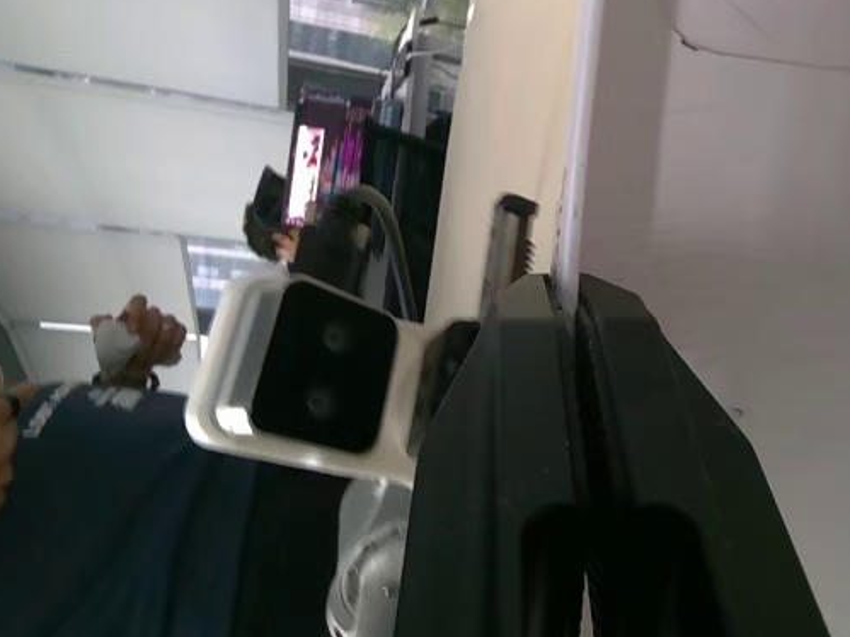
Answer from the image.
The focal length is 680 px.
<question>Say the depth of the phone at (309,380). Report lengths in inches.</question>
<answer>6.9</answer>
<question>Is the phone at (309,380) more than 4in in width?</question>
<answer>no</answer>
